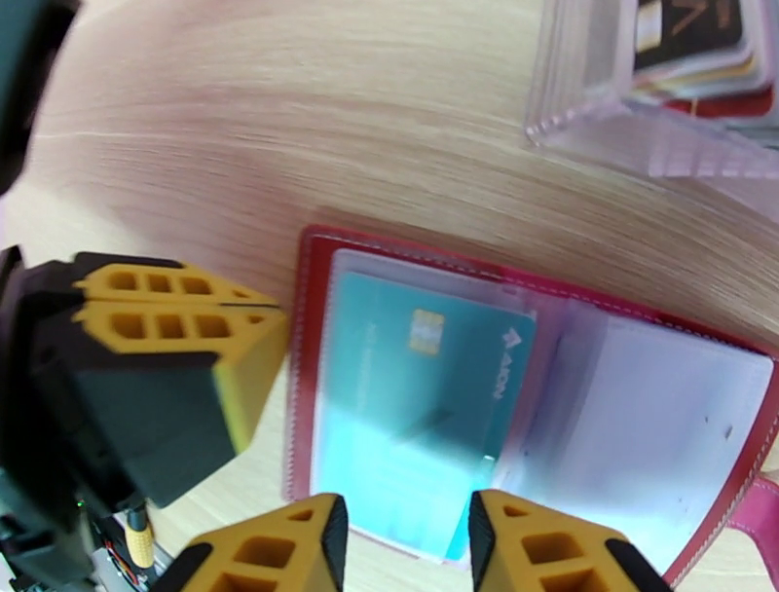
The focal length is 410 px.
Operator: If this photo is mirrored horizontally, which side of the black VIP card at [675, 29] will the teal credit card at [423, 366] be on, left or right?
Robot: Right
Operator: Loading items starting from the right side of the image, is the teal credit card at [423, 366] loaded before or after the black VIP card at [675, 29]?
Robot: After
Operator: If I poke the unpinned card holder at [628, 416] on its right side, will it slide toward the centre of the photo?
Robot: Yes
Operator: If the black VIP card at [675, 29] were moved to exactly where the teal credit card at [423, 366] is, would it look smaller in the photo?
Robot: Yes
